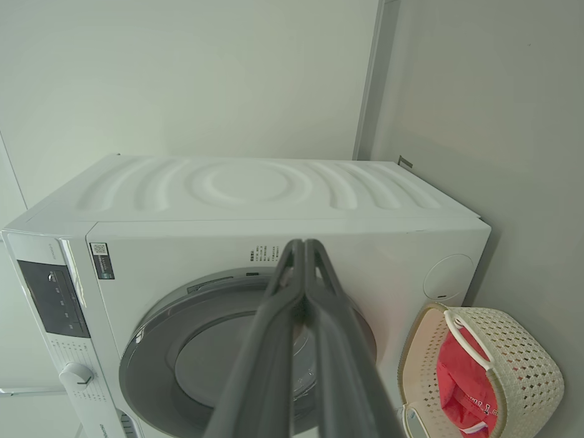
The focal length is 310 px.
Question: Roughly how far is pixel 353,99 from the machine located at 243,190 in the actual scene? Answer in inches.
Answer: around 23 in

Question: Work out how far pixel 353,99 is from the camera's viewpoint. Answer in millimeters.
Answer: around 1024 mm

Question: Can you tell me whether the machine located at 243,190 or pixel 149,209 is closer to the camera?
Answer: pixel 149,209

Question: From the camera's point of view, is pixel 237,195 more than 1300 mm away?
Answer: no

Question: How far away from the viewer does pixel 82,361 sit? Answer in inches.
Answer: around 21 in

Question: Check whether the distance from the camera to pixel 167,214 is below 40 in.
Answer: yes

